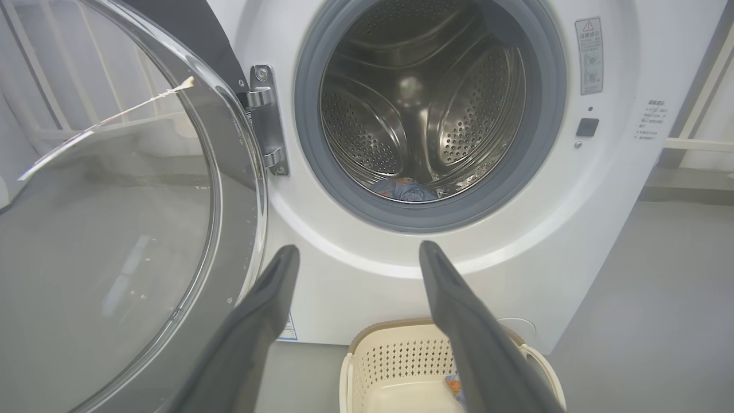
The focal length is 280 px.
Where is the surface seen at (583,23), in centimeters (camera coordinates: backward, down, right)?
(-28.9, -21.5, 23.2)

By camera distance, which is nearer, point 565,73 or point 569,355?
point 565,73

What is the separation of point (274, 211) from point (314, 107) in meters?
0.16

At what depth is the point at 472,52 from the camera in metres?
0.59

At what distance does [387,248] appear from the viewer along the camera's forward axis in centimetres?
45.9

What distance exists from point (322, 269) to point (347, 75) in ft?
1.50

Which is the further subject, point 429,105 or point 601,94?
point 429,105

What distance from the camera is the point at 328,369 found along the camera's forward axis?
0.55 meters

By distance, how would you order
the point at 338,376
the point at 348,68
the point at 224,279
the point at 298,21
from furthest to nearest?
the point at 348,68 → the point at 338,376 → the point at 298,21 → the point at 224,279

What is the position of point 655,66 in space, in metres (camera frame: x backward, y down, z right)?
(-0.288, -0.170, 0.313)

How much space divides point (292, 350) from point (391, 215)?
374 mm

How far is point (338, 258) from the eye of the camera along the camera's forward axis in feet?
1.49

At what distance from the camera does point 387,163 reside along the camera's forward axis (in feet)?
2.44

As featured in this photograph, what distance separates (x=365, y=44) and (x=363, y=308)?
55.6 cm

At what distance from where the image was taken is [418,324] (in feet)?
1.61

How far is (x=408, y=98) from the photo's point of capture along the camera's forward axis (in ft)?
2.15

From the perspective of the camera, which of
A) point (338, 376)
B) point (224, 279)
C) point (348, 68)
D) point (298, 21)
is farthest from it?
point (348, 68)

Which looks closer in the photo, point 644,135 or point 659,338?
point 644,135

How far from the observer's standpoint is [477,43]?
58.2cm

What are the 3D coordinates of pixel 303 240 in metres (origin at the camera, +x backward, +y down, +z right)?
(-0.437, 0.028, -0.100)

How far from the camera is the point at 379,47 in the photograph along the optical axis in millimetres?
610

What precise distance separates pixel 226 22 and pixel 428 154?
1.726 ft

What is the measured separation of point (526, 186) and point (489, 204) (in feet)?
0.18
